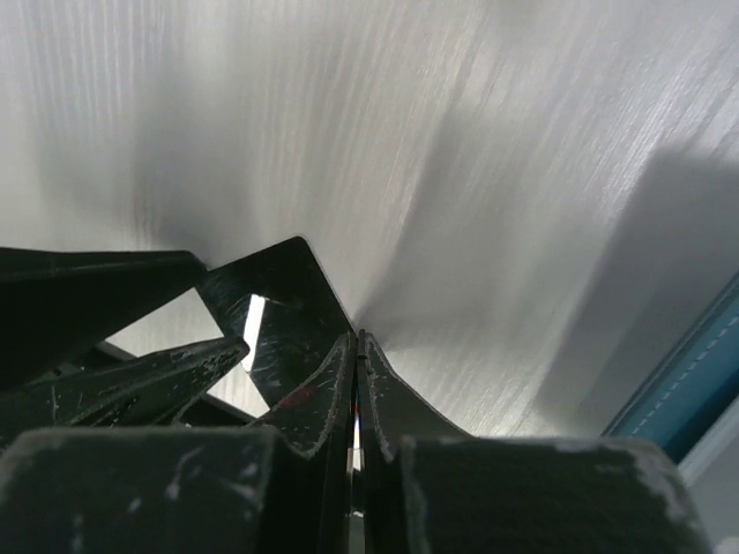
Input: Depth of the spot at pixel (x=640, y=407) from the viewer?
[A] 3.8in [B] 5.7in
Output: A
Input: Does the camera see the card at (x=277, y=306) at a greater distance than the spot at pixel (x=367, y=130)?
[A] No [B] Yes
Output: B
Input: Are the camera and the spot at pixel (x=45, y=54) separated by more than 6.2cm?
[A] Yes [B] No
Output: A
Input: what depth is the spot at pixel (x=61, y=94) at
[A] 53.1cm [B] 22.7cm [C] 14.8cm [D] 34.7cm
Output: C
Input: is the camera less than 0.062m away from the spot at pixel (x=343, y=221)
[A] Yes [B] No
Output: B
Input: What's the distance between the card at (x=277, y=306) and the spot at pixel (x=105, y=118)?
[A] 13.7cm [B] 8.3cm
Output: B
